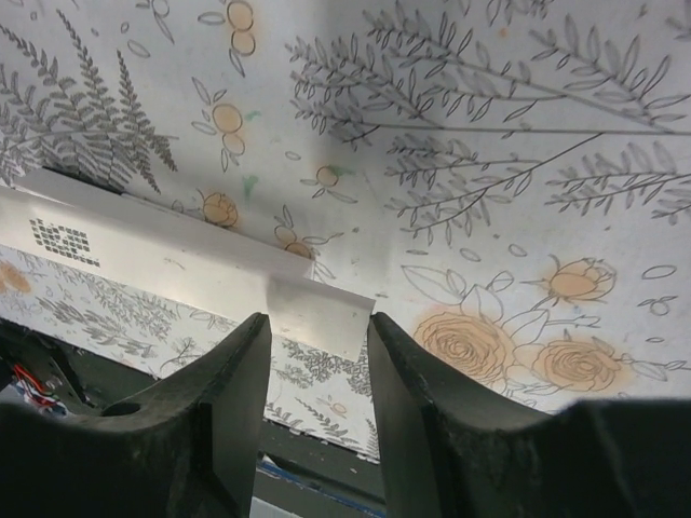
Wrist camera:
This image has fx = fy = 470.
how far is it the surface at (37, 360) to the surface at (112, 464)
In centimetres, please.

I get 42.2 centimetres.

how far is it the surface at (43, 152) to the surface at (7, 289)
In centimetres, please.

I get 18.0 centimetres.

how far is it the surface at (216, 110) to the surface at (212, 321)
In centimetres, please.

I get 12.5 centimetres.

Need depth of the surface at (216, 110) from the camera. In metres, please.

The surface at (216, 110) sits about 0.170 metres away.

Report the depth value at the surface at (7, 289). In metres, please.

The surface at (7, 289) sits about 0.344 metres away.

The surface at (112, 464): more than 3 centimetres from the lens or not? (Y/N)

Y.

